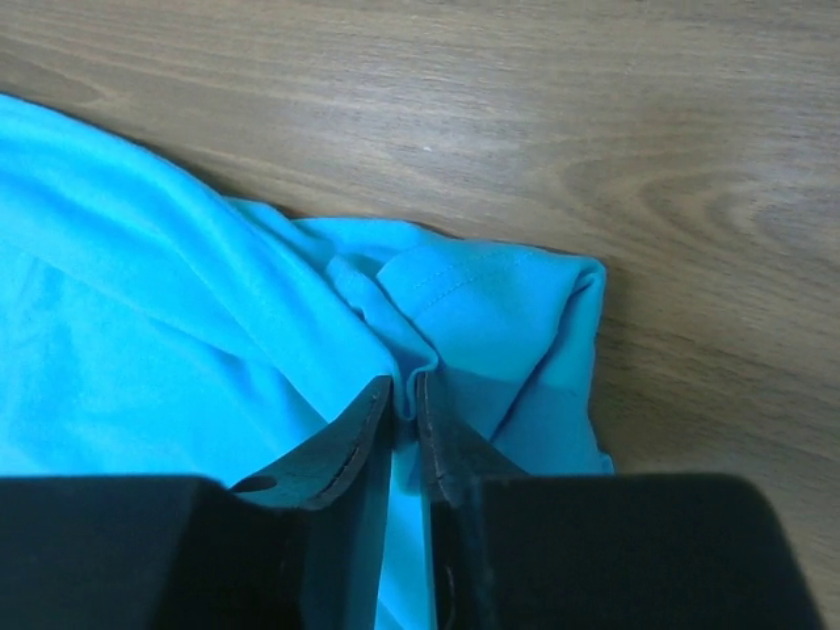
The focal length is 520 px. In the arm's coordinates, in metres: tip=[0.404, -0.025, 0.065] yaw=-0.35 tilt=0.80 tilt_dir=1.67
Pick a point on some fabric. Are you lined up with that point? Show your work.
Fabric: at (188, 328)
Going straight down, the gripper lands at: (405, 385)
Offset right in the picture ≈ -0.104 m
Offset up in the picture ≈ 0.007 m
Picture right, in the arm's axes = (cos(yaw), sin(yaw)) = (cos(-0.35), sin(-0.35)) = (0.939, -0.343)
Picture up, in the arm's axes = (-sin(yaw), cos(yaw)) = (0.343, 0.939)
Move = offset right × picture right + offset up × picture up = -0.104 × (0.939, -0.343) + 0.007 × (0.343, 0.939) = (-0.095, 0.042) m
Goal = tip + move = (0.404, -0.025) + (-0.095, 0.042) = (0.309, 0.017) m
Length of the move = √((-0.095)² + 0.042²) = 0.104 m
Lined up (within 0.02 m)? 0.104 ≥ 0.02, so no
